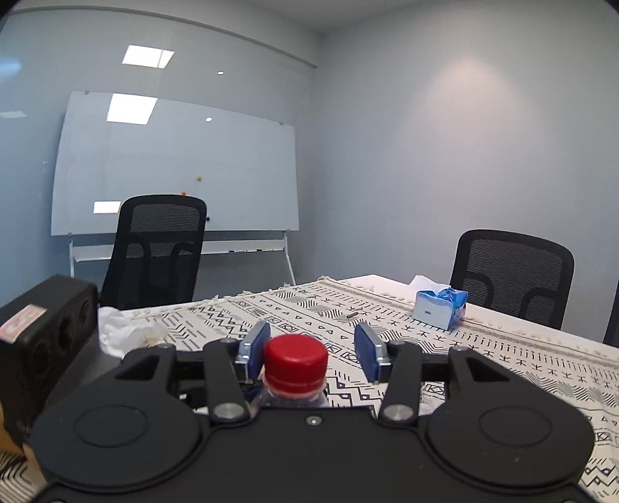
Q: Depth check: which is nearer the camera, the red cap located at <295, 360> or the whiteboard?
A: The red cap
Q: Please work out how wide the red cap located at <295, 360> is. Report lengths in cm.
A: 2.7 cm
